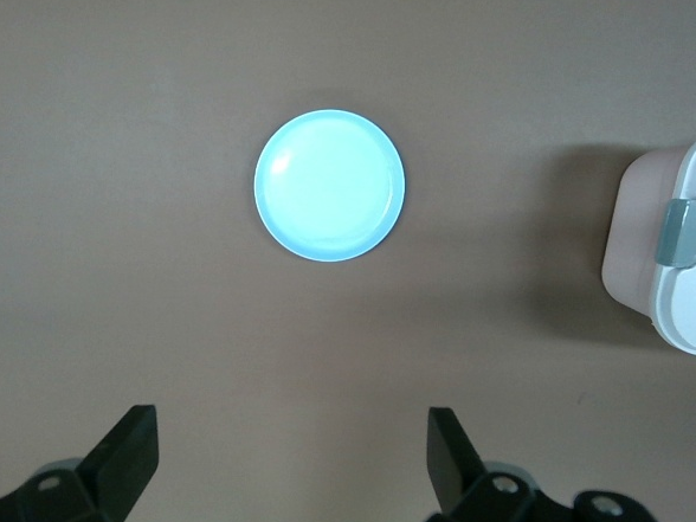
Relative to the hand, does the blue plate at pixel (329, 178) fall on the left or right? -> Right
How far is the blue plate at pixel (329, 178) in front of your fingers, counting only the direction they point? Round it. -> 43 cm
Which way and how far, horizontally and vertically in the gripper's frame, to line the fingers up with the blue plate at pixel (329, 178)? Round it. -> Right: 2 cm, then up: 13 cm
